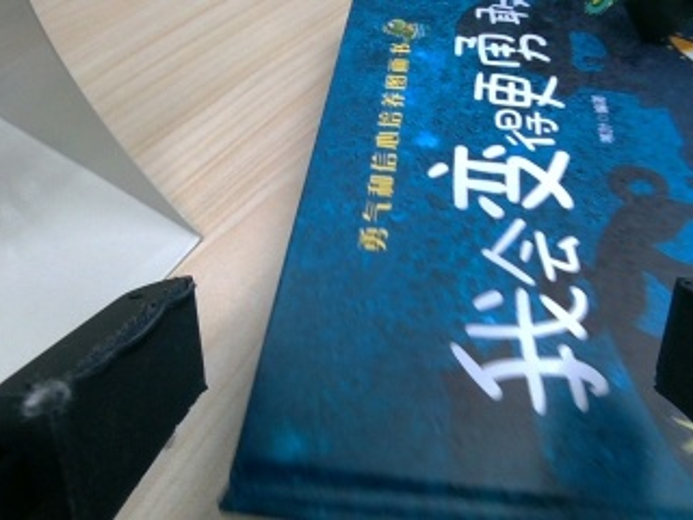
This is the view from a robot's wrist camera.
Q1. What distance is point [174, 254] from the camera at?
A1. It's 17.1 centimetres away.

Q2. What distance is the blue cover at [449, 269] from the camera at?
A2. It's 10.8 centimetres away.

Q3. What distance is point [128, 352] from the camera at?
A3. It's 6.6 centimetres away.

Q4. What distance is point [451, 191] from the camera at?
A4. It's 12.6 centimetres away.

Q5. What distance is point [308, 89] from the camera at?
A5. It's 21.6 centimetres away.

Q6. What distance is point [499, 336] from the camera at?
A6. It's 9.7 centimetres away.

